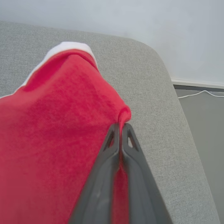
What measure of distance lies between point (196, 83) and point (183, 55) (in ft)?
0.830

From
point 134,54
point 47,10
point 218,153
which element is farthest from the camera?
point 218,153

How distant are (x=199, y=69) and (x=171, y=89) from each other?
449 millimetres

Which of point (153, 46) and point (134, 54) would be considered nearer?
point (134, 54)

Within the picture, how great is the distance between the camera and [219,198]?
0.573 metres

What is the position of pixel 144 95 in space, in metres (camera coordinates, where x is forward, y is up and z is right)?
(0.287, 0.032, 0.062)

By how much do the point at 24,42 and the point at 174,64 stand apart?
0.543m

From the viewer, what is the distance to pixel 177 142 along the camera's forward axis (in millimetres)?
264

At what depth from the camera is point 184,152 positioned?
260mm

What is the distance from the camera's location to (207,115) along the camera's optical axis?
0.773m

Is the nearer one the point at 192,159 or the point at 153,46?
the point at 192,159

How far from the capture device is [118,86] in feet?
0.901

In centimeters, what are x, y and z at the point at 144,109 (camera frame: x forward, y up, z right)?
(26.8, 0.4, 5.8)

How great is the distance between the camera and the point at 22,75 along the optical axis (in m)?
0.232

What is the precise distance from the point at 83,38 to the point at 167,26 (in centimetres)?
29.5

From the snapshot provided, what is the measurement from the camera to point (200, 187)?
0.240m

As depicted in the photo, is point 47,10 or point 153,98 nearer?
point 153,98

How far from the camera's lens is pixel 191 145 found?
0.274 meters

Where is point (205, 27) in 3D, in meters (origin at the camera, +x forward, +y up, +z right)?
(0.470, 0.281, 0.310)

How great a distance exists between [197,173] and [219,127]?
0.656 metres

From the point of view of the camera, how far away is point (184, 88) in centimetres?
79.6

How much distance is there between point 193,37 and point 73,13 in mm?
394

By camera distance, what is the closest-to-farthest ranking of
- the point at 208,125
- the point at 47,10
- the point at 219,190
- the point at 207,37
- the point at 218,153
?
1. the point at 47,10
2. the point at 207,37
3. the point at 219,190
4. the point at 218,153
5. the point at 208,125
